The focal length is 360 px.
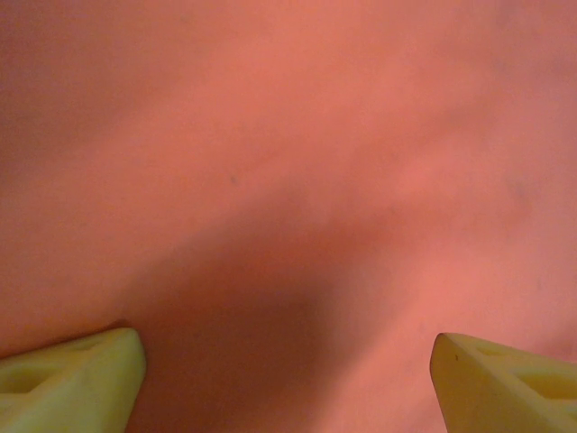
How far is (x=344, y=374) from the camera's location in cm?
11.8

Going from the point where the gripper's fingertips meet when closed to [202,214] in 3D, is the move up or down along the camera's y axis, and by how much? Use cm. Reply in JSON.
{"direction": "up", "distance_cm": 3.6}

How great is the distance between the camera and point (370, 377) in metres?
0.122

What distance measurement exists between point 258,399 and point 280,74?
104 mm

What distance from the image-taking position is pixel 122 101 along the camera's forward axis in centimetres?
9.9

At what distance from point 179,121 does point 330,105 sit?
5.3 centimetres

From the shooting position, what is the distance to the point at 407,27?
0.145 metres

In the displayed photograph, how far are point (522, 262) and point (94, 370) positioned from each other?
171 mm

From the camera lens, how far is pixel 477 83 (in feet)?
0.520

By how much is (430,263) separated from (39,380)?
0.127 m

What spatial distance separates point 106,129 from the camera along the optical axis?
0.097 metres

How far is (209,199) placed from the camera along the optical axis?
0.106 meters

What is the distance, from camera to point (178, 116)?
0.105 metres

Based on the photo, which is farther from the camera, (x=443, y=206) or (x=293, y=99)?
(x=443, y=206)

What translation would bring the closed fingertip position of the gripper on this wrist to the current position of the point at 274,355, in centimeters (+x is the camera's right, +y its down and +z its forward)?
(-0.3, 0.8, 1.5)

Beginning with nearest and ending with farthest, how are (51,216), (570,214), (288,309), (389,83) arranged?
(51,216) → (288,309) → (389,83) → (570,214)

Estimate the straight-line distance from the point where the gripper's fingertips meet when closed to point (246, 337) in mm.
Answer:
17

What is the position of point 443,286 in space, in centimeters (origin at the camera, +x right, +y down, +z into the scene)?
(6.3, 2.6, 13.8)

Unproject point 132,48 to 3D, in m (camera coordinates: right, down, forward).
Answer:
(-0.044, -0.050, 0.102)

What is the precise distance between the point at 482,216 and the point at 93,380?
15.2 centimetres

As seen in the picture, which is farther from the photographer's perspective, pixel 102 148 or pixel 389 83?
pixel 389 83

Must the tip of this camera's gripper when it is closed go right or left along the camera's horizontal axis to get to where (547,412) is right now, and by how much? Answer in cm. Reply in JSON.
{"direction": "right", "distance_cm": 4.2}

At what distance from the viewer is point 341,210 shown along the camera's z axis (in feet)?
0.406

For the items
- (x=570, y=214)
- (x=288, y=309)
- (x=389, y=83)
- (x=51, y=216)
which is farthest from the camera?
(x=570, y=214)

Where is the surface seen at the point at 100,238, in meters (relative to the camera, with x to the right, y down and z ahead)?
(-0.048, 0.005, 0.094)

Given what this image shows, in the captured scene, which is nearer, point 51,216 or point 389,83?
point 51,216

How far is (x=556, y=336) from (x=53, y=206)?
20.8 cm
